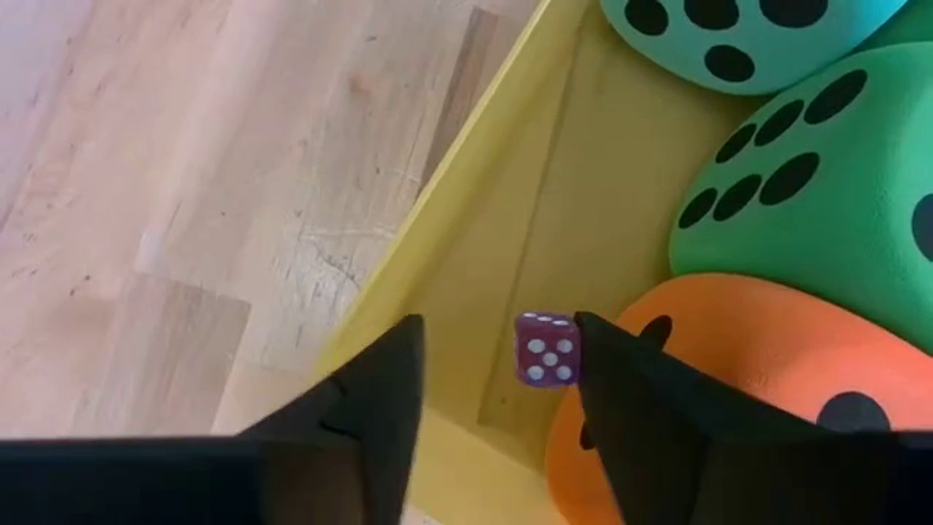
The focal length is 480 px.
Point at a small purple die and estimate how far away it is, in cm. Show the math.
Location: (547, 350)
Endpoints: (546, 312), (546, 387)
Size in pixels = 387 − 312 = 75 px
True size ≈ 1.6 cm
Distance = focal length × true size ÷ size in pixels = 480 × 1.6 ÷ 75 = 10.2 cm
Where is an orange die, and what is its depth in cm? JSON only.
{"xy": [758, 363], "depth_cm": 10.2}
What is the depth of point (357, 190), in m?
0.176
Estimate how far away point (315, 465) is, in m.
0.046
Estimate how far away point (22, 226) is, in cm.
16.2
